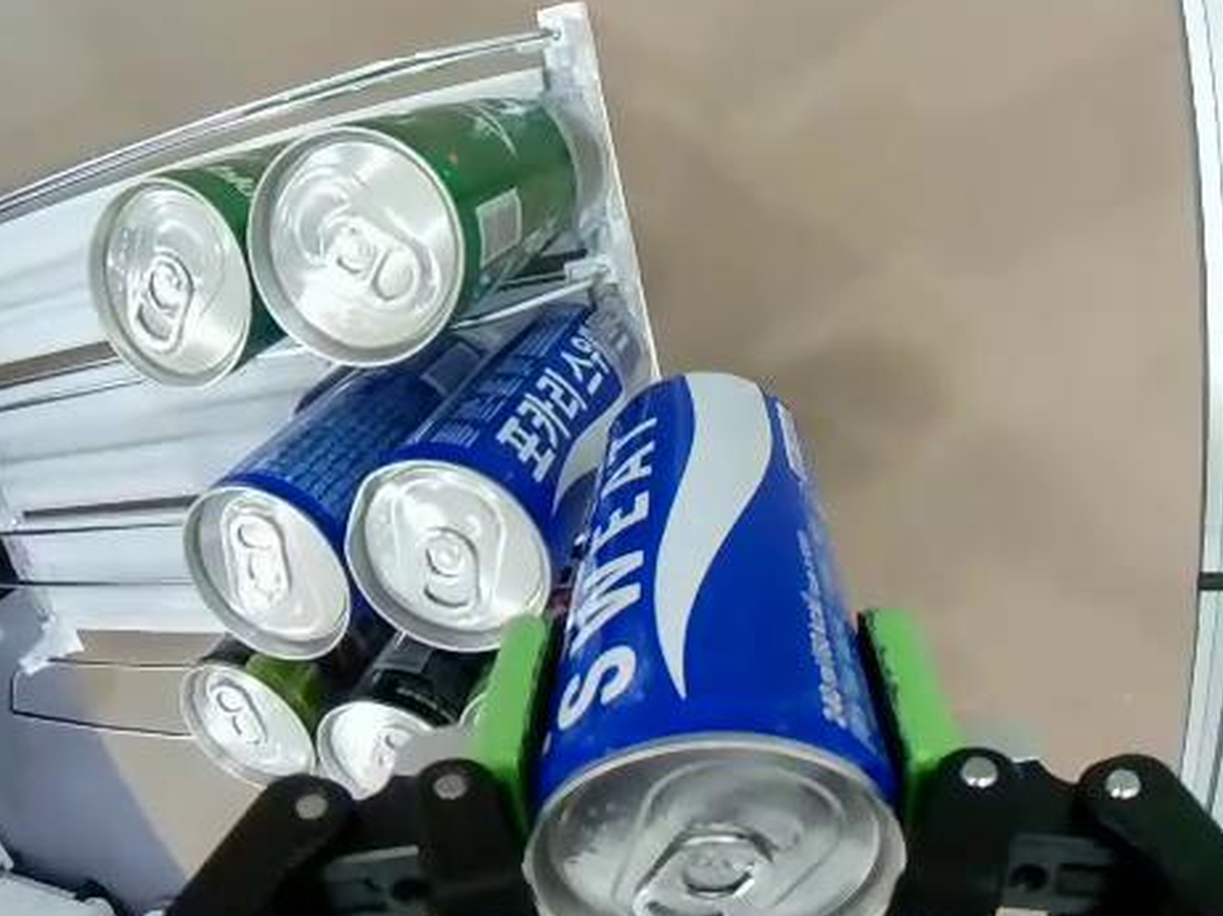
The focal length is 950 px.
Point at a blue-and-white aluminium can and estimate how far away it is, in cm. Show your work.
Position in the image: (708, 594)
Opposite edges: (560, 658), (868, 684)
Apparent size = sqrt((868 - 560)^2 + (684 - 658)^2) = 309 px
Real size ≈ 4.4 cm
Distance from the camera = focal length * real size / apparent size = 950 * 4.4 / 309 = 13.5 cm
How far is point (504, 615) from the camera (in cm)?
21.9
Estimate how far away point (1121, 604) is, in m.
0.364
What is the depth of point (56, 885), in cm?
194.7
